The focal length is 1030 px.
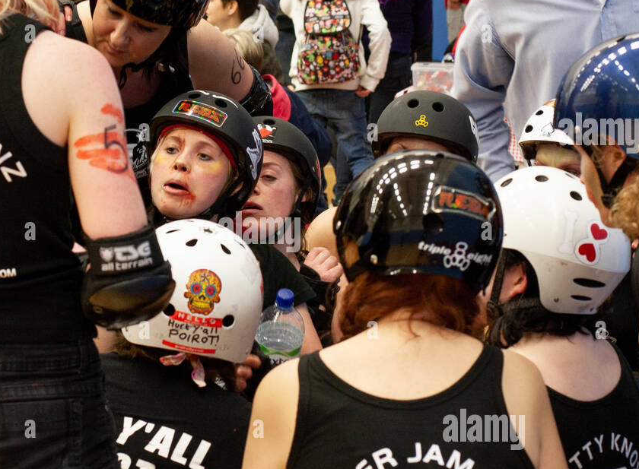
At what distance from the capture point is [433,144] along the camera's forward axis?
3.80 m

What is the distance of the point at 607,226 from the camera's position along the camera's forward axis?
2468 millimetres

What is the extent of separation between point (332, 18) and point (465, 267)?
16.9 ft

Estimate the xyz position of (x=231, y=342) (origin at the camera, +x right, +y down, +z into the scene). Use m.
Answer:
(-0.22, 0.27, 2.57)

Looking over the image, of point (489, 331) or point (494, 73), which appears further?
point (494, 73)

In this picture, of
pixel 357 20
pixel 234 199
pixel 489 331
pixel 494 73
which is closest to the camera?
pixel 489 331

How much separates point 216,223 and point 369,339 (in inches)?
46.8

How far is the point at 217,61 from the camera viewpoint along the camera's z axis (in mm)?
3473

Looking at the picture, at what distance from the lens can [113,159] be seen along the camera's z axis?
174 cm

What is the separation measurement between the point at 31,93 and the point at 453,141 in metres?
2.28

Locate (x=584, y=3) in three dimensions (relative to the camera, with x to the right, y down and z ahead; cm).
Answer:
(93, -81, 370)

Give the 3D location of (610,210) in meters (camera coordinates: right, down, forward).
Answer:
(0.63, -0.05, 2.27)

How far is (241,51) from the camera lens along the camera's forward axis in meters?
5.37

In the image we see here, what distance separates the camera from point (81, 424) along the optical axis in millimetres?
1794

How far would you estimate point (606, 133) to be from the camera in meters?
2.29

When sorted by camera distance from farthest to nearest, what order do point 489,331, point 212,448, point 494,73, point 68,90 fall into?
point 494,73
point 489,331
point 212,448
point 68,90

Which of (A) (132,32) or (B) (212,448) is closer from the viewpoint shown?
(B) (212,448)

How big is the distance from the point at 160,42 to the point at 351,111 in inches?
171

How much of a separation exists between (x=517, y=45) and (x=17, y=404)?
2.63m

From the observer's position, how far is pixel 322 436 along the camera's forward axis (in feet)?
5.85

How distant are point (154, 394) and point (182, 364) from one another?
0.38 feet

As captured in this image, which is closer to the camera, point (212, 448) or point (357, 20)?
point (212, 448)

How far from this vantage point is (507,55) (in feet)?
13.1
